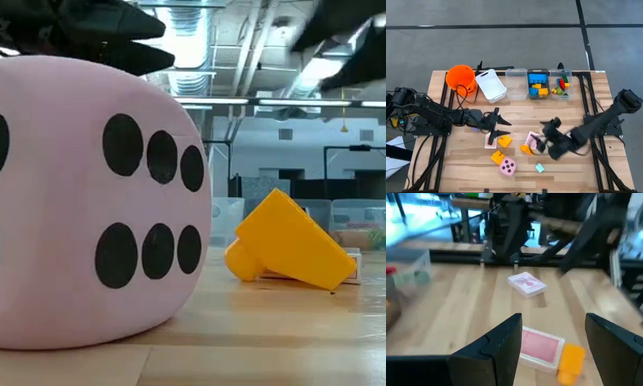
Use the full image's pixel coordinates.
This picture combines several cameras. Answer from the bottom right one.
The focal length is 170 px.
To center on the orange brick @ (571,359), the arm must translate right.
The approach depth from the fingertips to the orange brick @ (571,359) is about 11.4 cm.
